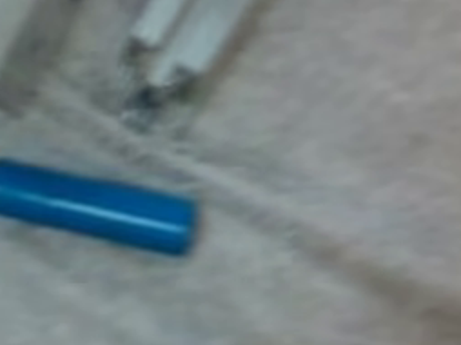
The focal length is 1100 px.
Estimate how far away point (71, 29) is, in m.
0.348
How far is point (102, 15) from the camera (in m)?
0.346
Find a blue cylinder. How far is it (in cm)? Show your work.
Position in the image: (93, 207)
Edges: (84, 234), (96, 180)
Size in pixels = √((96 - 84)² + (234 - 180)²) = 55 px
True size ≈ 1.7 cm
Depth = focal length × true size / size in pixels = 1100 × 1.7 / 55 = 34.0 cm
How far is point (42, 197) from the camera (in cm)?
33.5
